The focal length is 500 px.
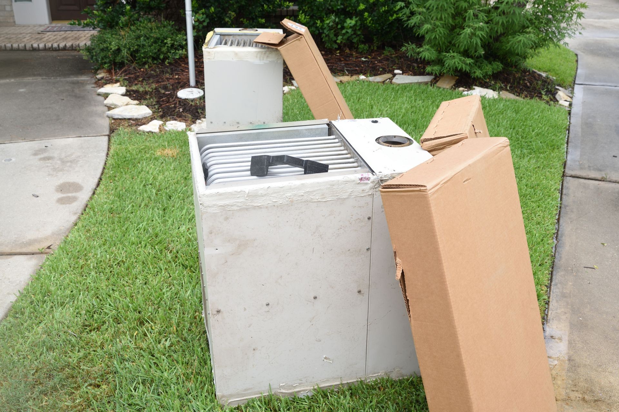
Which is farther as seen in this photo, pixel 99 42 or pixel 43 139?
pixel 99 42

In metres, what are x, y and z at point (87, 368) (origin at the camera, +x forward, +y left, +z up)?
(2.26, 1.00, -0.73)

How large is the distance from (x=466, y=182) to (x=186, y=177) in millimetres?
2872

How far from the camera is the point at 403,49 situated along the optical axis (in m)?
6.73

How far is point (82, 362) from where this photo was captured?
2293 millimetres

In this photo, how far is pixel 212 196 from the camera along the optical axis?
1638mm

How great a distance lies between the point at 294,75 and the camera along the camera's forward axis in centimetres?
328

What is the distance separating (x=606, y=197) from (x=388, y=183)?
327 centimetres

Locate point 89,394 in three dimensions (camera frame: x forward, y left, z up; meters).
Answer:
(2.13, 0.93, -0.80)

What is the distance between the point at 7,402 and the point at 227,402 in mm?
921

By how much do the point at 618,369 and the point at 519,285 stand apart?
1101mm

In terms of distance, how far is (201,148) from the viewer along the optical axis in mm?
2201

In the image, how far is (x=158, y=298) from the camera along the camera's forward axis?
2.70 metres

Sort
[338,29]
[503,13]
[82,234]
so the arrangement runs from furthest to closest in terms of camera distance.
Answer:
[338,29] > [503,13] > [82,234]

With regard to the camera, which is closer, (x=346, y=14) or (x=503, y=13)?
(x=503, y=13)

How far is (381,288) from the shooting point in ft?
6.54

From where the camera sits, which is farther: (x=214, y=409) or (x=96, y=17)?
(x=96, y=17)

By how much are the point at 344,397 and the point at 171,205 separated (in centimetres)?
203

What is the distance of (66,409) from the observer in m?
2.08

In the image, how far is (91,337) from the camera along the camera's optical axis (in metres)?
2.43

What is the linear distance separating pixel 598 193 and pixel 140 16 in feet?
20.2

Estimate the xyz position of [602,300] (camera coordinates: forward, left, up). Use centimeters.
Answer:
(285, -166, -54)

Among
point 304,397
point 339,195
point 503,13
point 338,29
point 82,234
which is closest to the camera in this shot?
point 339,195
